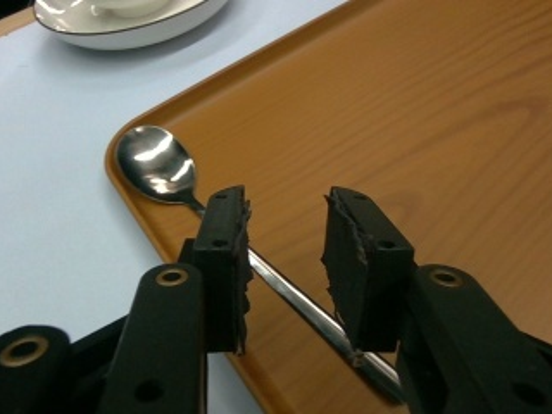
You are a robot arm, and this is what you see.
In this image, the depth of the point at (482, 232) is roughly 6.9 in.
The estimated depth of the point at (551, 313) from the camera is 6.0 in.
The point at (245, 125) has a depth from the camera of 9.1 in.
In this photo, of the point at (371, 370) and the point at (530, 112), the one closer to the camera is the point at (371, 370).
